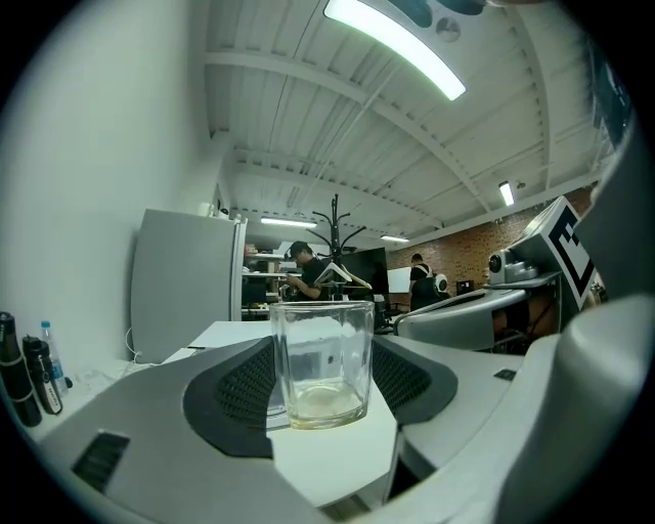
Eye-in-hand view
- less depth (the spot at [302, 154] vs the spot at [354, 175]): The spot at [302, 154].
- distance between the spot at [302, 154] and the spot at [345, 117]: 0.79 metres.
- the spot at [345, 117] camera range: 1.39 metres.
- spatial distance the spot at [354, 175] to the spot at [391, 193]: 1.01 metres.
